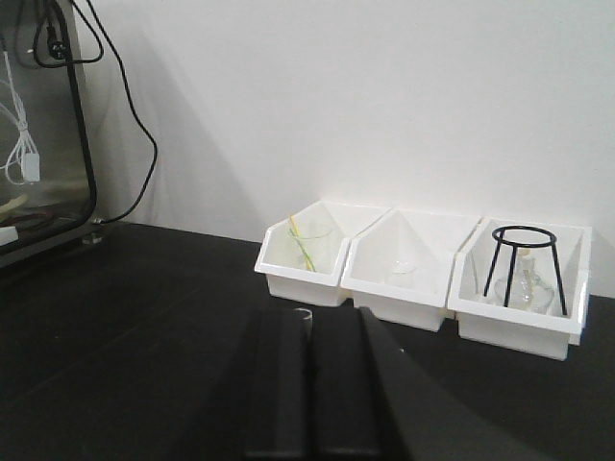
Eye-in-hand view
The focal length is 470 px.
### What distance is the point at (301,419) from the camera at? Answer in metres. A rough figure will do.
~0.08m

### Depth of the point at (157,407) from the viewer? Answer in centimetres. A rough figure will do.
~56cm

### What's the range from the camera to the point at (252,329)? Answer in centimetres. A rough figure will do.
~11cm

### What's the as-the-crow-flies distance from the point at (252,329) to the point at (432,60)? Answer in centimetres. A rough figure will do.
~76cm

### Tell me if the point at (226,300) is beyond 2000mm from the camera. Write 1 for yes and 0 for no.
0

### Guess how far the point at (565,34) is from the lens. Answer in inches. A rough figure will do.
~27in

